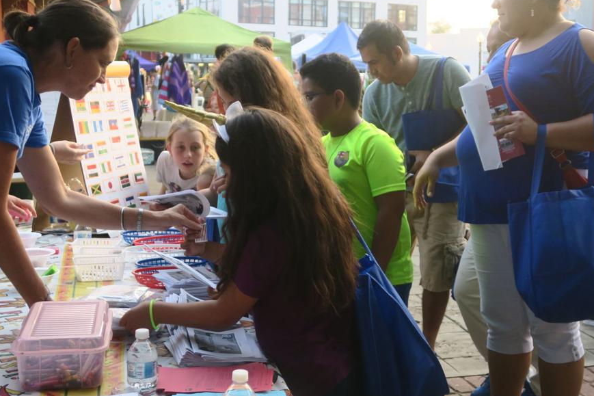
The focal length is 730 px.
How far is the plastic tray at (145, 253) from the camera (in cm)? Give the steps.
Edges: (123, 257), (183, 249)
True span ~ 27.5 cm
Span in pixels = sqrt((183 - 123)**2 + (257 - 249)**2) = 61 px
Depth = focal length * true span / span in pixels = 730 * 27.5 / 61 = 329.1 cm
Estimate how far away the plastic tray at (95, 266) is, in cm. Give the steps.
Edges: (74, 268), (124, 267)
True span ~ 19.2 cm
Span in pixels = sqrt((124 - 74)**2 + (268 - 267)**2) = 50 px
Depth = focal length * true span / span in pixels = 730 * 19.2 / 50 = 280.3 cm
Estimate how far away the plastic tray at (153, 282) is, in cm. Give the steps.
Edges: (133, 271), (174, 269)
True span ~ 15.8 cm
Span in pixels = sqrt((174 - 133)**2 + (271 - 269)**2) = 41 px
Depth = focal length * true span / span in pixels = 730 * 15.8 / 41 = 281.3 cm
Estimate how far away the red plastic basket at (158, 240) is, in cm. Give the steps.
Edges: (133, 241), (183, 238)
True span ~ 24.7 cm
Span in pixels = sqrt((183 - 133)**2 + (241 - 238)**2) = 50 px
Depth = focal length * true span / span in pixels = 730 * 24.7 / 50 = 360.6 cm
